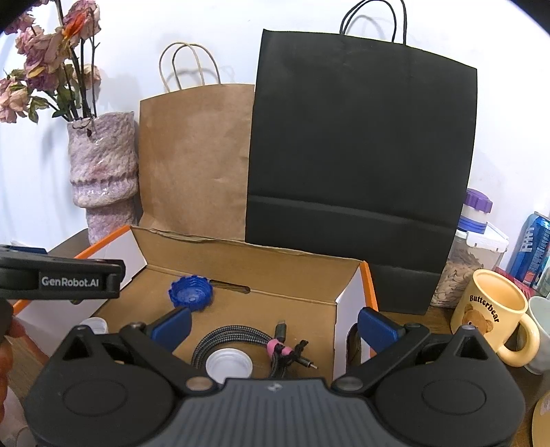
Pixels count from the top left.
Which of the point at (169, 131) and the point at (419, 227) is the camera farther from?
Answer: The point at (169, 131).
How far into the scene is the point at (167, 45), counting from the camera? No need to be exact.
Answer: 31 centimetres.
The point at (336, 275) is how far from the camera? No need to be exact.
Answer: 30 centimetres.
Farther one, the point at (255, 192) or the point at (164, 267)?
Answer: The point at (164, 267).
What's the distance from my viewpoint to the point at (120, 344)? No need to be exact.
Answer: 7 centimetres.
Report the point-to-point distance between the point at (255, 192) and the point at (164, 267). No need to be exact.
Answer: 18 centimetres.
